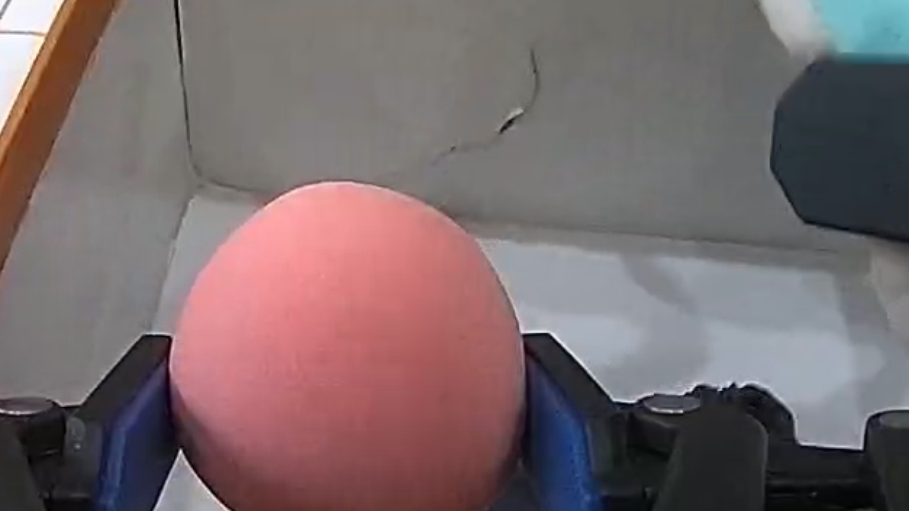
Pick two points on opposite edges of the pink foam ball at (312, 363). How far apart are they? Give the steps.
Physical span ~ 4.3 cm
Edges: (174, 336), (522, 405)
Span in pixels = sqrt((522 - 174)**2 + (405 - 336)**2) = 355 px
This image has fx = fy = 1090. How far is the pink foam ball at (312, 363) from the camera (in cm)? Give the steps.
Distance = focal length * physical span / span in pixels = 1090 * 4.3 / 355 = 13.2 cm
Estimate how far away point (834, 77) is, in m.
0.104
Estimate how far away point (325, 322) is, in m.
0.122
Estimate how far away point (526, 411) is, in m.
0.130
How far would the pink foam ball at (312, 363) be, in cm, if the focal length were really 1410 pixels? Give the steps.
Distance = focal length * physical span / span in pixels = 1410 * 4.3 / 355 = 17.1 cm
